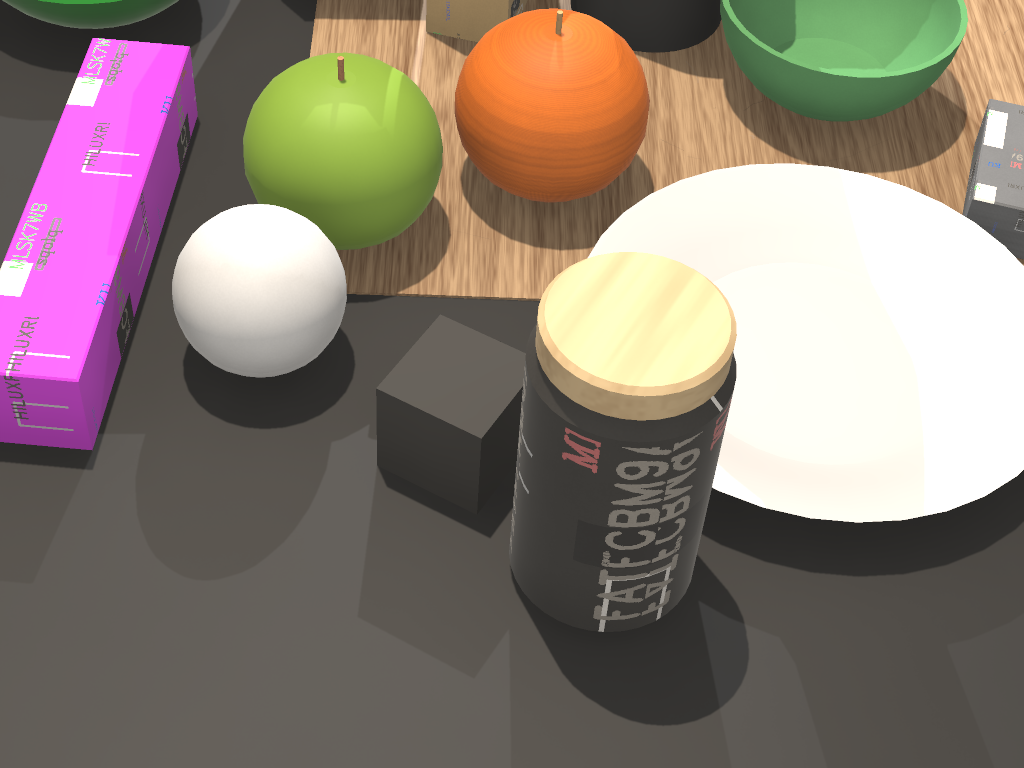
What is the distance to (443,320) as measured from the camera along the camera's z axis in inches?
24.78

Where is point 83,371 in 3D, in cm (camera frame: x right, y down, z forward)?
(-15.6, -0.5, 61.2)

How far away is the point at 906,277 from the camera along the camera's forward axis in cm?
70.9

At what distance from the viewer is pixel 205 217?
0.72 metres

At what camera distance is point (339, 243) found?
2.246ft

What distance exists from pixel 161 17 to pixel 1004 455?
44.9cm

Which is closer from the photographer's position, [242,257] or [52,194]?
[242,257]

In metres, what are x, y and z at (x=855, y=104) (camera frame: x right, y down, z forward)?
(0.152, -0.124, 0.747)

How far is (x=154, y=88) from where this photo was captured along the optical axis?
0.72 metres

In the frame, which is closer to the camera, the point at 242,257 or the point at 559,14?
the point at 242,257

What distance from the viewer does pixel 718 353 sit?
50.8 centimetres

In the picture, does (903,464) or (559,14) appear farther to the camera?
(559,14)

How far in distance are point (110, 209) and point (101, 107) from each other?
0.210 feet

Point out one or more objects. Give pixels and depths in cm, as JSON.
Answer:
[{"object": "jar", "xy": [619, 438], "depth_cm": 50.9}, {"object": "ball", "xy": [259, 290], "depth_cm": 61.7}]

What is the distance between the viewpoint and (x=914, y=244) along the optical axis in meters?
0.71

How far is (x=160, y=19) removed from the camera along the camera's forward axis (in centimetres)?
81.5
